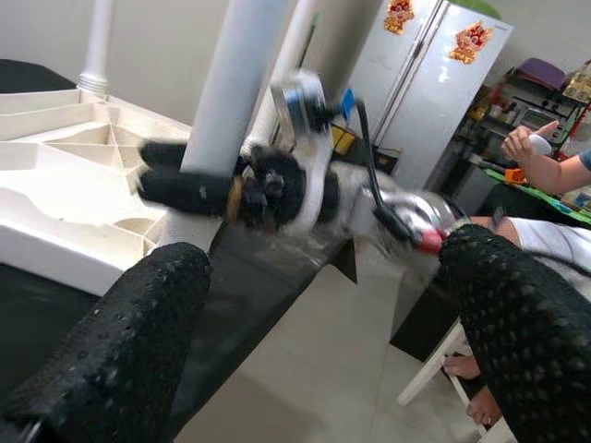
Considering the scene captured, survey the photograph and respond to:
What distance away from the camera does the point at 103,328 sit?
61mm

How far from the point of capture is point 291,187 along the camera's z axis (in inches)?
10.69

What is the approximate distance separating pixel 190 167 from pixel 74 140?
1.148 feet

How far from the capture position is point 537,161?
101.5cm

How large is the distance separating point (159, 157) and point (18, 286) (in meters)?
0.151

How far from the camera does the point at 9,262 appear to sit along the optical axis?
0.307 meters

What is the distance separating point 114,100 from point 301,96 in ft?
1.793

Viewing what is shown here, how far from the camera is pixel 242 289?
16.81 inches

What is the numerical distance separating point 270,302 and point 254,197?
7.71 inches

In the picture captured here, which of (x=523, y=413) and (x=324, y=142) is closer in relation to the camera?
(x=523, y=413)

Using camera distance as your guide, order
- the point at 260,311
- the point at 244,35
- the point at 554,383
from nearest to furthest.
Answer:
1. the point at 554,383
2. the point at 244,35
3. the point at 260,311

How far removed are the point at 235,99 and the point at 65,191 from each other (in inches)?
10.17

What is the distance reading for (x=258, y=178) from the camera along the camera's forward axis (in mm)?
270

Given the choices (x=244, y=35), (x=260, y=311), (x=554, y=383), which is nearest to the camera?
(x=554, y=383)

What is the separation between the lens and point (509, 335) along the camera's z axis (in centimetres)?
7.2

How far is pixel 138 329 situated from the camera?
63 mm

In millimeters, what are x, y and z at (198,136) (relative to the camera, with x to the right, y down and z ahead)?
(-70, -59, 261)

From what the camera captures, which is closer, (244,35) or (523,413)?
(523,413)

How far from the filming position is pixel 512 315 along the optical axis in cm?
7.2

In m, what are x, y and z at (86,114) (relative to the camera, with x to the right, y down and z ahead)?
(-0.339, -0.169, 0.595)

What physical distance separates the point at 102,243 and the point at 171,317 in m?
0.271

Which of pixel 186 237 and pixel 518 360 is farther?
pixel 186 237

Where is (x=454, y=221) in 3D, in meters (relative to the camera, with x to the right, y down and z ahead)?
(0.123, 0.001, 0.296)
